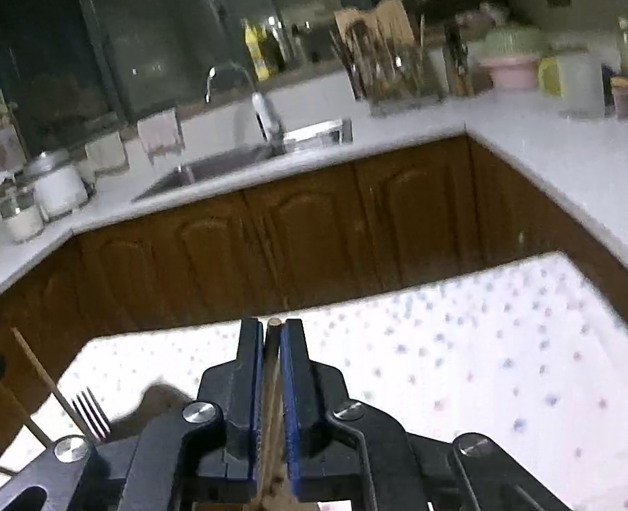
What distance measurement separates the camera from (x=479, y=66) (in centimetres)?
136.6

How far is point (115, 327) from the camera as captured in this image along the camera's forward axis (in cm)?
153.5

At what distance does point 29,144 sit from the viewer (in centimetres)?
191.5

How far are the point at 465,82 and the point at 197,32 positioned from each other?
3.964ft

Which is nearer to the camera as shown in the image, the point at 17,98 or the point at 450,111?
the point at 450,111

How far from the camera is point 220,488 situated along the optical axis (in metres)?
0.066

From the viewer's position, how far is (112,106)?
72.93 inches

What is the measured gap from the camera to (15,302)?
3.474 feet

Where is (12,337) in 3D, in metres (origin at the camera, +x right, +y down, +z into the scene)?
(-0.911, 0.274, 1.014)

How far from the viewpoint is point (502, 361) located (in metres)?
0.397

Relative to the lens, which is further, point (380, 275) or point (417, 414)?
point (380, 275)

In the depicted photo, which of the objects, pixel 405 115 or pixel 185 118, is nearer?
pixel 405 115

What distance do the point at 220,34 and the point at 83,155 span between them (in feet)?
2.944

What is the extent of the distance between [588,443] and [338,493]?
330 millimetres

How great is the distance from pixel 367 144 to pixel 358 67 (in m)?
0.408

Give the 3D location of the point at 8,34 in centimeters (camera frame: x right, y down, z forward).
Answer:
(-173.9, -125.8, 165.7)

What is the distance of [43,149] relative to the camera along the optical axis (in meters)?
1.942
